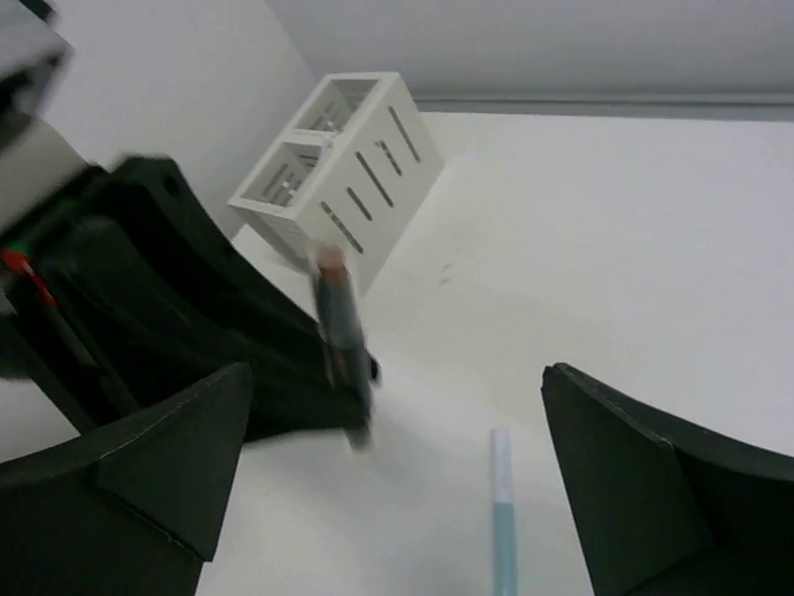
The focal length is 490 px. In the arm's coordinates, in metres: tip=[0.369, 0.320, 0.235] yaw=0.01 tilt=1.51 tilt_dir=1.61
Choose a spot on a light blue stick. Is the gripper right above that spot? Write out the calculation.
Light blue stick: at (505, 571)
Going straight down, the gripper lands at: (560, 534)
Error right in the picture ≈ -0.040 m
Error up in the picture ≈ -0.020 m
Picture right, in the arm's axes = (cos(yaw), sin(yaw)) = (cos(0.01), sin(0.01)) = (1.000, 0.010)
Picture up, in the arm's axes = (-sin(yaw), cos(yaw)) = (-0.010, 1.000)
Move = error right × picture right + error up × picture up = -0.040 × (1.000, 0.010) + (-0.020) × (-0.010, 1.000) = (-0.040, -0.020) m
Goal = tip + move = (0.369, 0.320) + (-0.040, -0.020) = (0.329, 0.300) m
Length of the move = √((-0.040)² + (-0.020)²) = 0.045 m
Lined up (within 0.02 m)? 0.045 ≥ 0.02, so no
